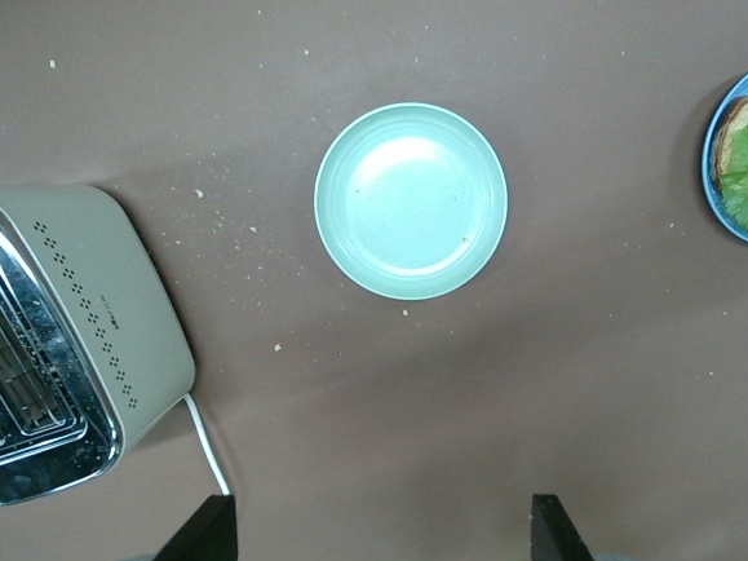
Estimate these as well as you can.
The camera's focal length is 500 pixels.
Sorting detections by x ascending, would the toaster come before or after an object sitting exactly at the image centre?
=> before
Which way should the camera turn, left or right, for the toaster to leave the frame before whatever is at the centre of the current view does?
=> right
